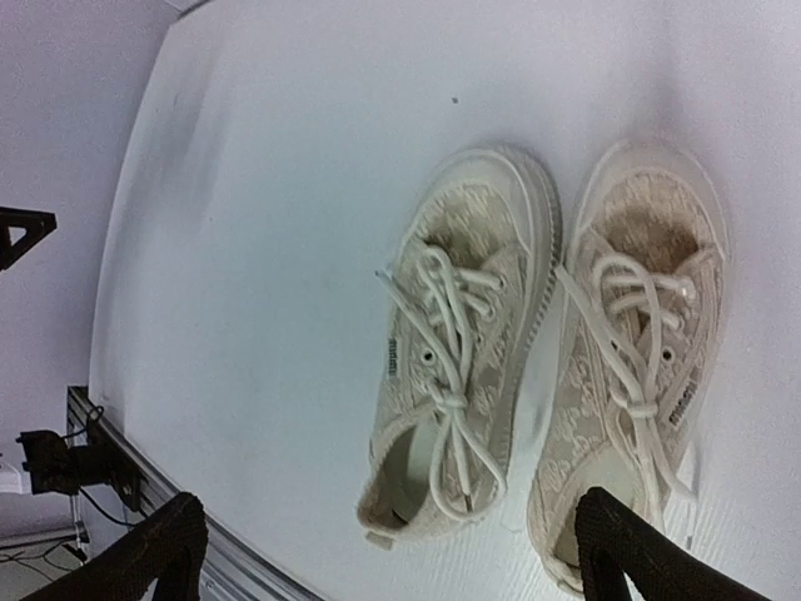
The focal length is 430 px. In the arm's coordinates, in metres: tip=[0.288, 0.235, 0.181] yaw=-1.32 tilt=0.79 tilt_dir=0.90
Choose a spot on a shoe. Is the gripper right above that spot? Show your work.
Shoe: at (641, 276)
Going straight down, the gripper lands at: (550, 416)
Gap right in the picture ≈ 0.059 m
Gap up in the picture ≈ 0.073 m
Picture right, in the arm's axes = (cos(yaw), sin(yaw)) = (cos(-1.32), sin(-1.32)) = (0.248, -0.969)
Picture up, in the arm's axes = (-sin(yaw), cos(yaw)) = (0.969, 0.248)
Move = gap right * picture right + gap up * picture up = 0.059 * (0.248, -0.969) + 0.073 * (0.969, 0.248) = (0.085, -0.039) m
Target = tip + move = (0.288, 0.235) + (0.085, -0.039) = (0.373, 0.196) m
Length of the move = sqrt(0.085^2 + (-0.039)^2) = 0.094 m
Lined up (within 0.02 m)? 0.094 >= 0.02, so no
